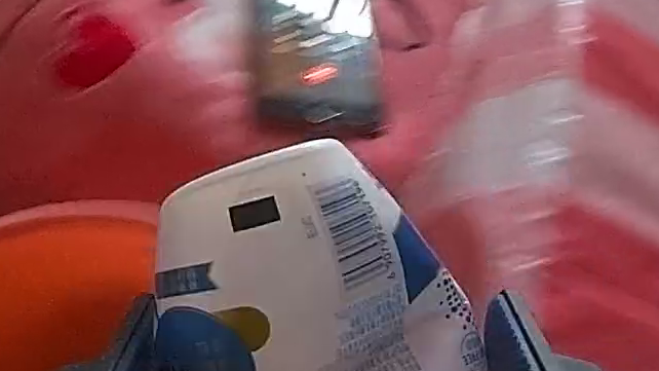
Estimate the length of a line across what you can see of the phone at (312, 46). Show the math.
Real size ≈ 7.6 cm
Opposite edges: (245, 46), (379, 46)
Size in pixels = 379 - 245 = 134 px
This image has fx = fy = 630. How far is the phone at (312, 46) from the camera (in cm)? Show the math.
Depth = focal length × real size / size in pixels = 630 × 7.6 / 134 = 35.7 cm
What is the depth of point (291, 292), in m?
0.099
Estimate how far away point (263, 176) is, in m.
0.105
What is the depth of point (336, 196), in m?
0.105
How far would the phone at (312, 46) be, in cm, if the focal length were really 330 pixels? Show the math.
Depth = focal length × real size / size in pixels = 330 × 7.6 / 134 = 18.7 cm
